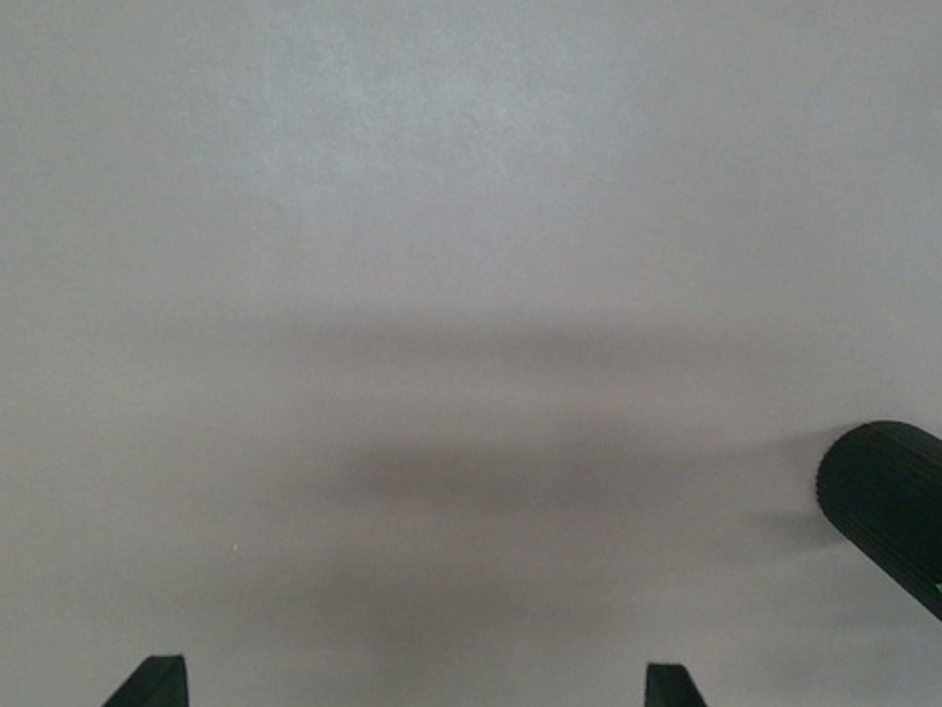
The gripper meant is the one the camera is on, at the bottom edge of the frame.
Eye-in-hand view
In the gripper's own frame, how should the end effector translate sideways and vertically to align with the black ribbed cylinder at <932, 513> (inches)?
The gripper should go 11.1 inches right and 1.7 inches down.
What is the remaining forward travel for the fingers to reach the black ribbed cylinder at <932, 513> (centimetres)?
I'd say 28.5 centimetres.
